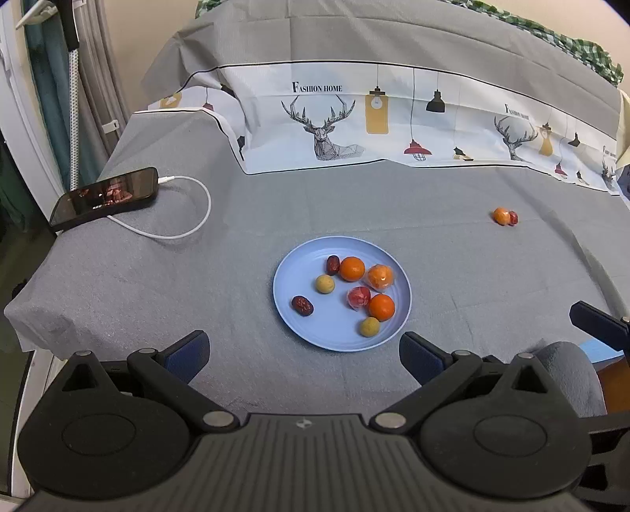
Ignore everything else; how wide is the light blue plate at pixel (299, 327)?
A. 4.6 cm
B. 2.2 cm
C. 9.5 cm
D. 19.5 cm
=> D
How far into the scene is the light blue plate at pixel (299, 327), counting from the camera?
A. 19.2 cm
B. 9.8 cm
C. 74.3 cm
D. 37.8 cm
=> D
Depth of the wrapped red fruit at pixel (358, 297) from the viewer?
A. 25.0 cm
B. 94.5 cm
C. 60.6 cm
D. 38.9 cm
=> D
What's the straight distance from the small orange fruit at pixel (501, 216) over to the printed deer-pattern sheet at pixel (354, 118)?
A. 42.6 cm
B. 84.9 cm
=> A
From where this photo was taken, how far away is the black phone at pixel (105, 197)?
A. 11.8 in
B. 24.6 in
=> A
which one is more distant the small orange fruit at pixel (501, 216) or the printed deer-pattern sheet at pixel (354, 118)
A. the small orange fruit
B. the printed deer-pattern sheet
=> B
